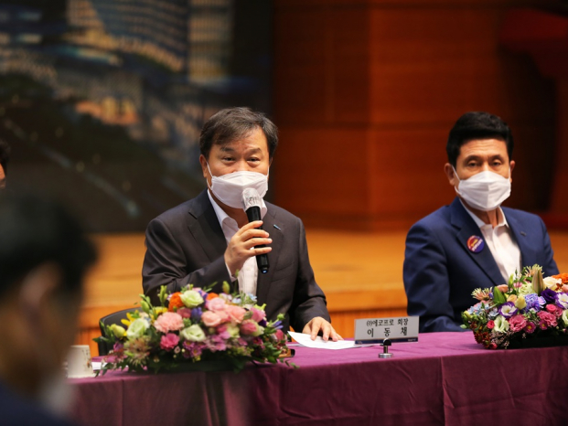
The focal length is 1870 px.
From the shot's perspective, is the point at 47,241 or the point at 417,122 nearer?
the point at 47,241

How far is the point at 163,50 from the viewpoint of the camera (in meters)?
15.8

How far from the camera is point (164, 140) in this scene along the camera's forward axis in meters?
16.1

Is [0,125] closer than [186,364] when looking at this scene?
No

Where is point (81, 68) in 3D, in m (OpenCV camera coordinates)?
(-1.64, -1.18, 15.16)

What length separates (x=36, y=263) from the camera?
1.95 m

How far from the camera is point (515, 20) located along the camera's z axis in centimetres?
1663

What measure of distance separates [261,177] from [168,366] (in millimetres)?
1486

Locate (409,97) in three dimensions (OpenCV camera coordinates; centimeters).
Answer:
(113, -105, 1689)

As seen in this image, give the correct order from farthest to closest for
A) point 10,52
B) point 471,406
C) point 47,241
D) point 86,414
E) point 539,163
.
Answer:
point 539,163, point 10,52, point 471,406, point 86,414, point 47,241

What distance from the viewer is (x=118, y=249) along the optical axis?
14100mm

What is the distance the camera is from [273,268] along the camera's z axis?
20.5 ft

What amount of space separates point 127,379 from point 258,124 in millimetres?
1789

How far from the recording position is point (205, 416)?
4.72 metres

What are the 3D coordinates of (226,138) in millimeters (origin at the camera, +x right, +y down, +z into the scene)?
(-187, -242, 6063)

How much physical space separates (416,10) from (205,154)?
1070 centimetres

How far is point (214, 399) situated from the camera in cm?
473

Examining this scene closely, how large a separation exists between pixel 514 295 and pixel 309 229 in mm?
11597

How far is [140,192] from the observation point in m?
15.9

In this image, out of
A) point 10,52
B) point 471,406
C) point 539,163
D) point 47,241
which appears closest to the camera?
point 47,241

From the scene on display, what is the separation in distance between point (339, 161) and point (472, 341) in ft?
36.9

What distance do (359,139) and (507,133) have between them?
31.7 ft

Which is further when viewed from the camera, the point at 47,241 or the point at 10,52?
the point at 10,52
